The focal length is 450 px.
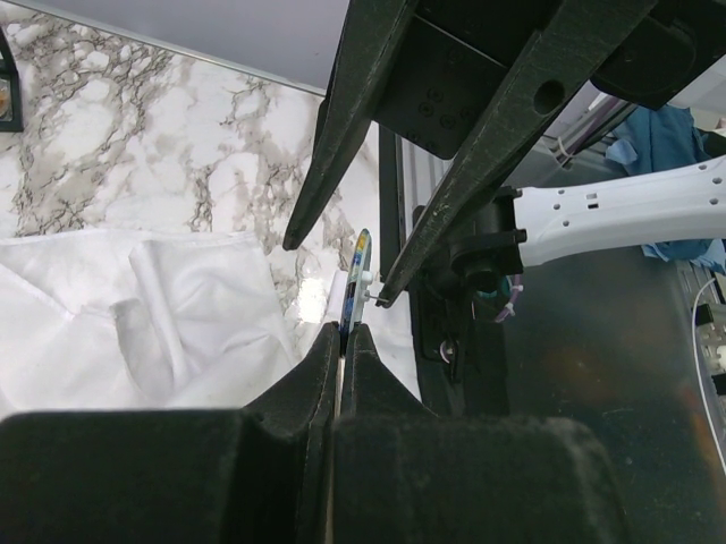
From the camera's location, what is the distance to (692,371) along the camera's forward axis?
0.651m

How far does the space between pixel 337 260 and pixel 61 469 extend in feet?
1.552

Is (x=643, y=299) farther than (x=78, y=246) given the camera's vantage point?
Yes

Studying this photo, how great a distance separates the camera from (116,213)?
16.89 inches

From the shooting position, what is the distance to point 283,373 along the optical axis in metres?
0.396

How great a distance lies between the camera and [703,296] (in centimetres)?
72.1

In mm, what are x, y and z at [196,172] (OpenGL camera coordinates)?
(-183, 113, -479)

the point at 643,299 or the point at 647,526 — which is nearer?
the point at 647,526

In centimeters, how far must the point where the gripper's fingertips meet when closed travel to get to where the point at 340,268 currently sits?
35.3

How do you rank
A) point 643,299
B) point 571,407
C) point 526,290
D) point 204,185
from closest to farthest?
point 204,185, point 571,407, point 526,290, point 643,299

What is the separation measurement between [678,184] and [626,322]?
0.338 metres

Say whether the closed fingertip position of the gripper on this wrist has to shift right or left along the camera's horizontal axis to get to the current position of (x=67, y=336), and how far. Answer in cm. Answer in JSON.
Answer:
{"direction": "left", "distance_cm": 24.0}

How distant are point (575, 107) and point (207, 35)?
544 millimetres

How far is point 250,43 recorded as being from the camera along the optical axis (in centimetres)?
56.7

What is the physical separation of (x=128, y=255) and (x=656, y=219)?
1.455 feet

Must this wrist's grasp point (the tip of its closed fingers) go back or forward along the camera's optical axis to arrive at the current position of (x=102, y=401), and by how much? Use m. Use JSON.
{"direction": "forward", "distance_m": 0.196}

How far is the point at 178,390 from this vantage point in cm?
31.0

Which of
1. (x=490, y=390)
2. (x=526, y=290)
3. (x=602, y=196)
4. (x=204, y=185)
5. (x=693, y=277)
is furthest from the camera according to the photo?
(x=693, y=277)

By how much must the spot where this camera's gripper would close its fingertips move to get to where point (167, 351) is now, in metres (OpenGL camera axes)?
(-0.151, -0.040, -0.200)

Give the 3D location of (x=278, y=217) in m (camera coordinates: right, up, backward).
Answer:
(-0.097, 0.067, -0.495)

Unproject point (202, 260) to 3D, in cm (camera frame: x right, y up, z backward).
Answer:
(-16.1, 1.7, -43.7)

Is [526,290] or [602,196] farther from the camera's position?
[526,290]

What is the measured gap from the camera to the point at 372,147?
59.0 centimetres

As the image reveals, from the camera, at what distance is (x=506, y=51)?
5.75 inches

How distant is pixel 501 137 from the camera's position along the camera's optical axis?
0.429 feet

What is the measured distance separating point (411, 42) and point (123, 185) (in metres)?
0.388

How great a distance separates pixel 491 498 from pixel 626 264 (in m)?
0.771
